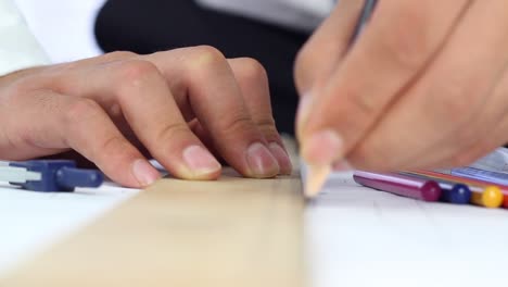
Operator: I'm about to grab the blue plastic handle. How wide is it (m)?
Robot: 0.01 m
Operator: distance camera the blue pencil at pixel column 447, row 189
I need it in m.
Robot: 0.60 m
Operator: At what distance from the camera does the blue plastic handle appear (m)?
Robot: 0.59 m
